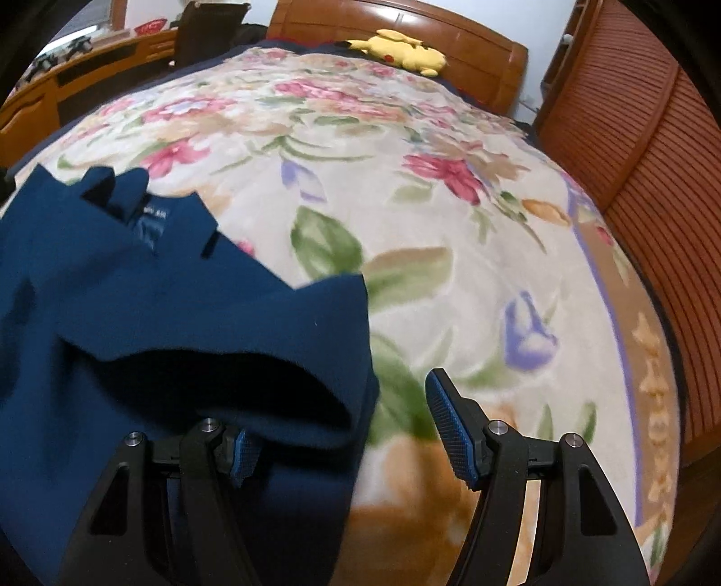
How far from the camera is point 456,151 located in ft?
1.437

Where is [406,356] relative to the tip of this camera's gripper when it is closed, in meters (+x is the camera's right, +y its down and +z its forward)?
(0.034, 0.000, 0.042)

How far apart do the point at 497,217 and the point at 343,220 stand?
0.692 feet

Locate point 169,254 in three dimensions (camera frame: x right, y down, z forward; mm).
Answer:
(-130, -31, 165)

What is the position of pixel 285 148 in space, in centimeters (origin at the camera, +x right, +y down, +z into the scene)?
(-8.6, -19.2, 31.3)

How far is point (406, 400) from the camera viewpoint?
15.4 centimetres

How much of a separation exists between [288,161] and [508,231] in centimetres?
28.2

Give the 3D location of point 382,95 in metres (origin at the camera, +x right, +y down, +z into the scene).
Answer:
(0.096, -0.633, 0.696)

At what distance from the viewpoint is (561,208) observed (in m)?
0.346

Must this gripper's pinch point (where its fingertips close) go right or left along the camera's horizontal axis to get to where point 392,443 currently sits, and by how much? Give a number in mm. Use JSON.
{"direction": "right", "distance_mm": 21}

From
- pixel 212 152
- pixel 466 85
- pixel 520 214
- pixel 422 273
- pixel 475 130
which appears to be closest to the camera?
pixel 422 273

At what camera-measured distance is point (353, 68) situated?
89.3cm

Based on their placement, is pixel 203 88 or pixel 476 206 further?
pixel 203 88

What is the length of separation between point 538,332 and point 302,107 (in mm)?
532

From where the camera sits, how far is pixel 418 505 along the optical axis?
0.384ft

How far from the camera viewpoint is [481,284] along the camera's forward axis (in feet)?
0.748

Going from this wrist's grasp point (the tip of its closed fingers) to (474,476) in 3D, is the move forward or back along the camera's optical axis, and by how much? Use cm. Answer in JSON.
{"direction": "back", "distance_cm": 7.3}

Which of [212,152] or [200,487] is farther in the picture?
[212,152]

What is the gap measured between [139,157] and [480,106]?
1394 millimetres

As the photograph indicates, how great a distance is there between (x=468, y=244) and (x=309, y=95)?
55.3cm

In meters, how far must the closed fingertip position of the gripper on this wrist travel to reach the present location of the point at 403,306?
0.082

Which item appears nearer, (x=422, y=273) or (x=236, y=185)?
(x=422, y=273)

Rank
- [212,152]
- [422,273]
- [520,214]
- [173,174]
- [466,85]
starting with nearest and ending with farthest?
[422,273]
[173,174]
[212,152]
[520,214]
[466,85]

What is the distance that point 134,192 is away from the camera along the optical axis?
199mm

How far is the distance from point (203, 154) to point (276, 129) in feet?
0.405

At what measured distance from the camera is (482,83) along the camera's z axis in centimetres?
103.6

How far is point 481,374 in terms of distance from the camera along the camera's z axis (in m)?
0.175
